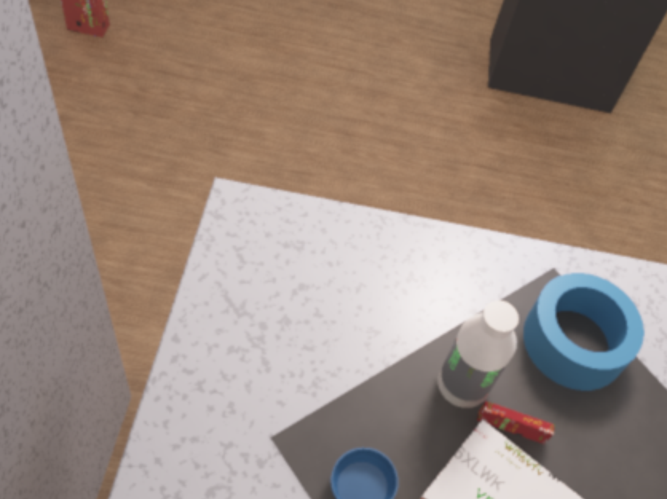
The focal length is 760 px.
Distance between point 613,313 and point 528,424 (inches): 6.4 in
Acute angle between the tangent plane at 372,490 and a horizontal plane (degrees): 0 deg
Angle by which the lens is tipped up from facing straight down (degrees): 36 deg
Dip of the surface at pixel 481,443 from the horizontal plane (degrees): 0 deg
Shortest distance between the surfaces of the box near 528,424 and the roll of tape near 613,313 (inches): 2.3 in
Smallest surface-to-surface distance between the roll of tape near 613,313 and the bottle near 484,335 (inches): 2.1 in
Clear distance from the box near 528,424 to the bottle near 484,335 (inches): 0.2 in
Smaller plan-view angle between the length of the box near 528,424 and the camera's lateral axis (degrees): 19 deg
